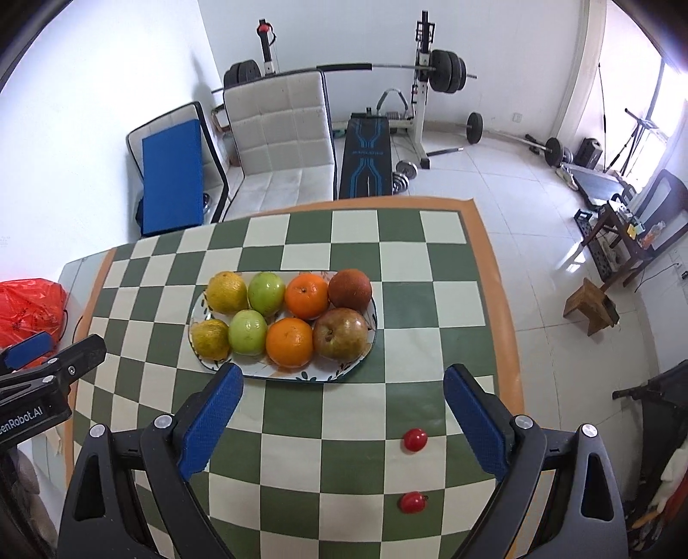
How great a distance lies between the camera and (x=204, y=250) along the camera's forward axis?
0.460 metres

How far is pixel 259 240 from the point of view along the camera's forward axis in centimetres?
45.6

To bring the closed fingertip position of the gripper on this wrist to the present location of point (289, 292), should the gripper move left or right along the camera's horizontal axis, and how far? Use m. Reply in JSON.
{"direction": "left", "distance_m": 0.070}

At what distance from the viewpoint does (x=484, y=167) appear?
1644 mm

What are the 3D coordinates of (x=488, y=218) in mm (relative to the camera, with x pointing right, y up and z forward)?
(894, 455, 1390)

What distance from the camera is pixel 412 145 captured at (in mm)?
1804

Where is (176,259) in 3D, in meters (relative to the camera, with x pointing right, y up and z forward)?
(-0.332, 0.067, 0.457)

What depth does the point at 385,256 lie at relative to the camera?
1.377 ft

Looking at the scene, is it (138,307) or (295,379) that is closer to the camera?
(295,379)

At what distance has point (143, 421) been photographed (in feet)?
1.012

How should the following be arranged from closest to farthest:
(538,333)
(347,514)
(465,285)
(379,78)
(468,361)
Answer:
(347,514) → (468,361) → (465,285) → (538,333) → (379,78)

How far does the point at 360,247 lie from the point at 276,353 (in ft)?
0.726

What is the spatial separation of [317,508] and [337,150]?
1.929 m

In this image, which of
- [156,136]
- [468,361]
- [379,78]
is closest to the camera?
[468,361]

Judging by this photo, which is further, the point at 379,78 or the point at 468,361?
the point at 379,78

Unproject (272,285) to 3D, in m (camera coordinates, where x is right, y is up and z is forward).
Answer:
(-0.093, 0.010, 0.348)

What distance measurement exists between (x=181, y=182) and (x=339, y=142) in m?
1.367

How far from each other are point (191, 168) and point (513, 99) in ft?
8.213

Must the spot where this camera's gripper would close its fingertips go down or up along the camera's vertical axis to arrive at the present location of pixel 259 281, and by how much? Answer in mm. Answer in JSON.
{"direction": "up", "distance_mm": 53}

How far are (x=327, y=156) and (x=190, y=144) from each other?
559mm

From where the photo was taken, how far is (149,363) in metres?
0.357

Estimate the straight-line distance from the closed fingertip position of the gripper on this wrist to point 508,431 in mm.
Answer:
84

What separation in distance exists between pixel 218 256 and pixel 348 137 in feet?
4.769

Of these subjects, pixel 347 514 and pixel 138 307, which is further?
pixel 138 307

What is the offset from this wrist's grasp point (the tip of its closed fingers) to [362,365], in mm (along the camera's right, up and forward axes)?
(27, -60, 213)

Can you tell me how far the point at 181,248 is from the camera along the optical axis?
0.469 meters

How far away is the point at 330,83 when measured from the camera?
1.529 m
